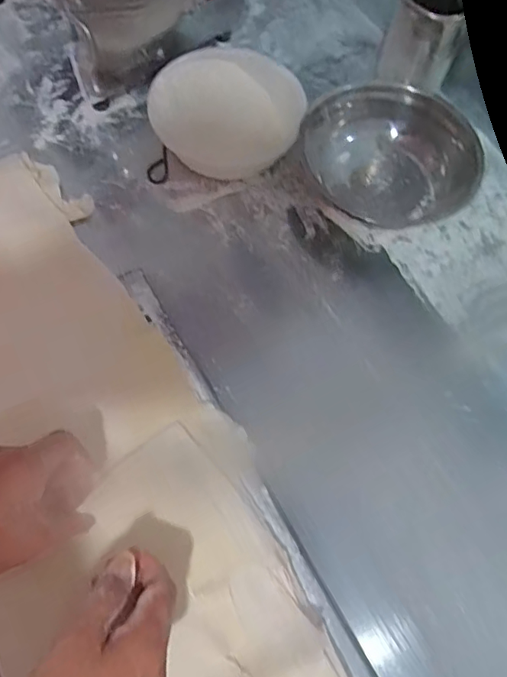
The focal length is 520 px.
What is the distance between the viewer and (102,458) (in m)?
0.485

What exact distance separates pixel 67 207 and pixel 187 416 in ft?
1.037

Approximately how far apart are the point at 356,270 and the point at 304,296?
76 millimetres

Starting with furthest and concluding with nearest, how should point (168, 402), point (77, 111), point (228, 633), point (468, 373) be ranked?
point (77, 111)
point (468, 373)
point (168, 402)
point (228, 633)

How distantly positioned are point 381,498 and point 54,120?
64.6 cm

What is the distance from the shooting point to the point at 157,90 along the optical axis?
65.6cm

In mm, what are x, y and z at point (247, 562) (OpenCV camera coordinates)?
(-6, 200, 462)

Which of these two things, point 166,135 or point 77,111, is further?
point 77,111

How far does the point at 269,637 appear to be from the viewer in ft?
1.418

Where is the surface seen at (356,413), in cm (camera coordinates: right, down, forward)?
(11.7, 8.5, 58.4)

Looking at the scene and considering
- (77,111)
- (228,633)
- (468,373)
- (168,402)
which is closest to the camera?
(228,633)

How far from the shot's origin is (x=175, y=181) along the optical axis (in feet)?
2.219

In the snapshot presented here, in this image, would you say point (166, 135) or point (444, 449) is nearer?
point (444, 449)

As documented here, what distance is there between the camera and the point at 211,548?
466 millimetres

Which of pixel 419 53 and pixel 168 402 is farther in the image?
pixel 419 53

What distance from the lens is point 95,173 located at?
0.675 metres

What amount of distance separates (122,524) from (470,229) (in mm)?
544

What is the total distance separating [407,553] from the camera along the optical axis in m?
0.561

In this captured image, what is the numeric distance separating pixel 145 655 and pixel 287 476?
0.279 meters

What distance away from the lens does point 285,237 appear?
65.3 centimetres

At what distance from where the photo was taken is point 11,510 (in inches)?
14.15

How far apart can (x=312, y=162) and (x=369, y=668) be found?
0.563 metres

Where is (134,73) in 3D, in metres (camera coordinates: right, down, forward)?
(-0.162, -0.362, 0.708)
